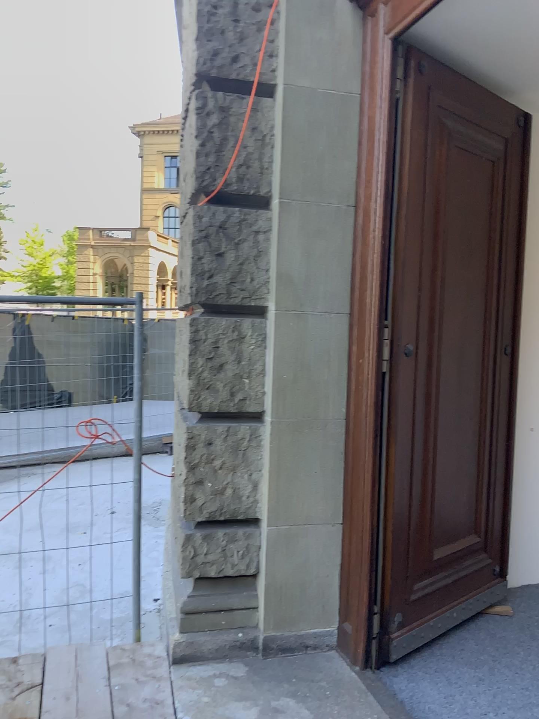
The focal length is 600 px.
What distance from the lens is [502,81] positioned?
10.3 ft

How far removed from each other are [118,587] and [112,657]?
1190 mm

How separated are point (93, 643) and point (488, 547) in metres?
2.22

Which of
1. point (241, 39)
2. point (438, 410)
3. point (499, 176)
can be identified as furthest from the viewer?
point (499, 176)

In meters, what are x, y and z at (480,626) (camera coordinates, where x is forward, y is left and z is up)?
(3.25, -1.15, -1.49)

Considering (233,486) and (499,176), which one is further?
(499,176)

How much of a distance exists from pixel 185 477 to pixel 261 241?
3.83 feet

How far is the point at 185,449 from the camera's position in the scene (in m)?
2.81

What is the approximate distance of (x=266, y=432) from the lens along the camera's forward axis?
9.26 feet

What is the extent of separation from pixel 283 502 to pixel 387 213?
1.43 meters

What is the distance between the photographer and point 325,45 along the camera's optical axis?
2746mm

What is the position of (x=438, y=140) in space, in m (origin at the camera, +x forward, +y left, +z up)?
(2.84, -0.81, 1.01)

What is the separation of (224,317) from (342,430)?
778 millimetres

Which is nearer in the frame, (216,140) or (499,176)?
(216,140)

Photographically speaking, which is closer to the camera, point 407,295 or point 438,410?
point 407,295

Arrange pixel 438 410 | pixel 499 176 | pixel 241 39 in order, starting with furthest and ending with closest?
pixel 499 176, pixel 438 410, pixel 241 39

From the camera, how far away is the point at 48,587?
4000 millimetres

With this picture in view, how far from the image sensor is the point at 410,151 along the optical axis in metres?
2.71

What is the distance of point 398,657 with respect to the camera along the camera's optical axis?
2.87 m

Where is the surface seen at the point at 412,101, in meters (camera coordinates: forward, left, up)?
(2.70, -0.65, 1.13)

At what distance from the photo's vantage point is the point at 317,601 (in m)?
2.90

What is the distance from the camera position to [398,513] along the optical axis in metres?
2.79

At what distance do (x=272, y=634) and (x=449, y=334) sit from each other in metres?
1.70
